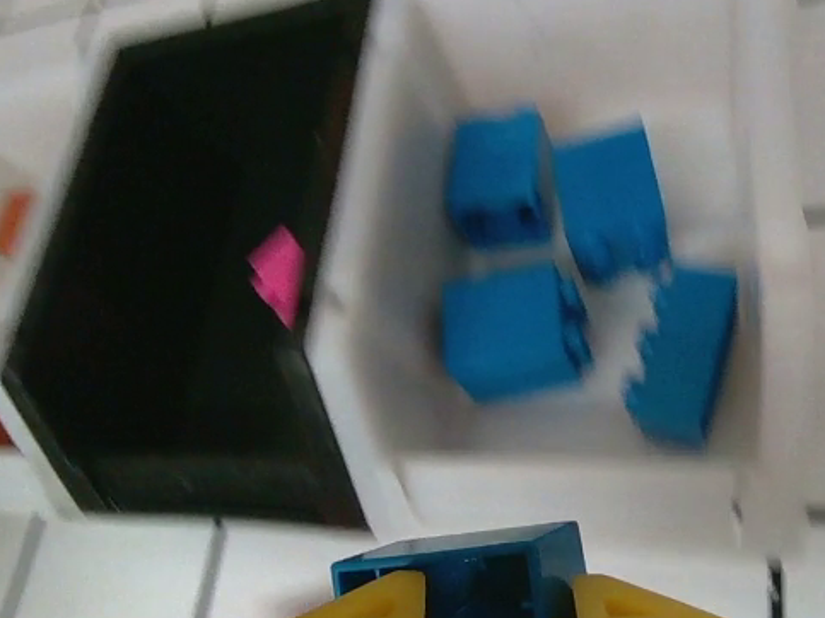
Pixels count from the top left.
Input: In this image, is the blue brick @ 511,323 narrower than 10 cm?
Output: yep
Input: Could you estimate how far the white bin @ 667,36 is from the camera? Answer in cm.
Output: about 21.9 cm
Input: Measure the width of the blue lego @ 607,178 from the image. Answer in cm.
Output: about 3.1 cm
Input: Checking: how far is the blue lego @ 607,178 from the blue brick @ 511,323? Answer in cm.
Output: about 5.8 cm
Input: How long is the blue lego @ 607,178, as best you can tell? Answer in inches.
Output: about 1.8 in
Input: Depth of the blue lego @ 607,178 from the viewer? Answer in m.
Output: about 0.219 m
